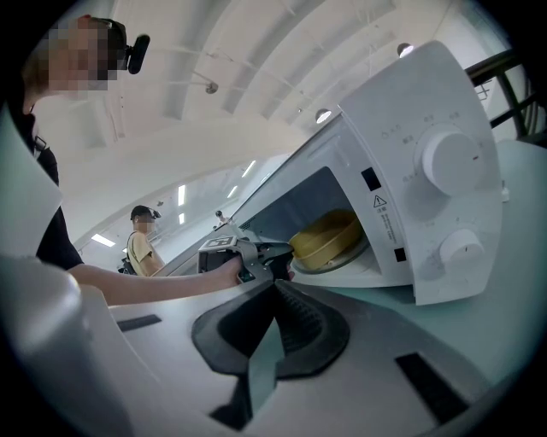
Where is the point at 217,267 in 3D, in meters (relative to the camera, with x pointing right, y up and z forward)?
(-0.104, -0.090, 0.211)

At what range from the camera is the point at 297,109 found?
12.845 feet

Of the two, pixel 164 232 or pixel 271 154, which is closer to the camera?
pixel 271 154

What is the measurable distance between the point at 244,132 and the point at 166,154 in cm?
206.9

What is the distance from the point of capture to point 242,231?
0.346 meters

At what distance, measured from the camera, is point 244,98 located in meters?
2.590

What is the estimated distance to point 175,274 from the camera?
0.790 ft

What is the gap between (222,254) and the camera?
0.690 ft

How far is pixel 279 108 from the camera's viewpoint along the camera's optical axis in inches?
139.65

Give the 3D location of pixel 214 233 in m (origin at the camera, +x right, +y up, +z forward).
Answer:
(-0.156, -0.041, 0.312)

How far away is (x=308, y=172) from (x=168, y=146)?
9.103 ft

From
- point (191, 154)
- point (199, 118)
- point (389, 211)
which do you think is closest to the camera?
point (389, 211)

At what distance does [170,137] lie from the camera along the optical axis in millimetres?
1767

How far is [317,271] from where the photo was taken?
10.16 inches

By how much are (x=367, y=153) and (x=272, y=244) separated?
229 millimetres

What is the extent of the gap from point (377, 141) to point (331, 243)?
0.204 metres

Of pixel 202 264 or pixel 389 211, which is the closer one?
pixel 389 211
